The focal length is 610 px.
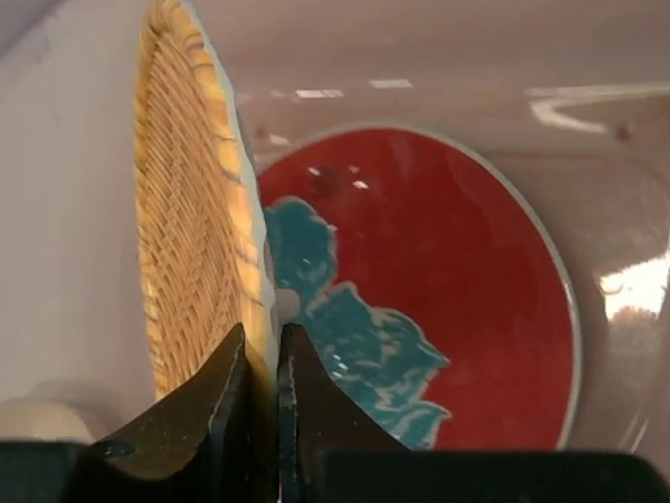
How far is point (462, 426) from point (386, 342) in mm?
54

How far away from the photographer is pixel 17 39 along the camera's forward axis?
1.812 feet

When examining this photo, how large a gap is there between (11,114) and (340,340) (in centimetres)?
40.8

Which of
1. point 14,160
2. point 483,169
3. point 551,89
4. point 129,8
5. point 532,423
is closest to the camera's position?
point 532,423

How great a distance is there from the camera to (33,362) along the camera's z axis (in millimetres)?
476

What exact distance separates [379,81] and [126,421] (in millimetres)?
284

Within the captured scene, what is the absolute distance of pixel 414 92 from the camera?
33.8 centimetres

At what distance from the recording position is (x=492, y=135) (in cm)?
31.3

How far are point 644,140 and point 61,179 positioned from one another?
1.367 ft

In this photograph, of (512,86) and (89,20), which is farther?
(89,20)

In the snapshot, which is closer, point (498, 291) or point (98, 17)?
point (498, 291)

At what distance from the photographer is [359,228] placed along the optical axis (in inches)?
12.40

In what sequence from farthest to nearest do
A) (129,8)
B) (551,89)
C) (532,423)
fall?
(129,8) > (551,89) > (532,423)

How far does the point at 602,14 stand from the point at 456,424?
0.202 meters

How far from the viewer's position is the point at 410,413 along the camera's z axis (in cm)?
29.1

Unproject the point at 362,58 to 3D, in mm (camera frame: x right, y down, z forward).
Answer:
(15, -112, 357)

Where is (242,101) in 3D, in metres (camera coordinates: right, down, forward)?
(-0.061, -0.098, 0.398)

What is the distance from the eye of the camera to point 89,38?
491 millimetres

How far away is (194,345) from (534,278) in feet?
0.460

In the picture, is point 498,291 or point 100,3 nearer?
point 498,291

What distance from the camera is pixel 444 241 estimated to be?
0.930 feet

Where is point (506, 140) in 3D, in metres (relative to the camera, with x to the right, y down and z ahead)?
(0.085, -0.055, 0.309)

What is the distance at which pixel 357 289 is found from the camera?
31.5 centimetres
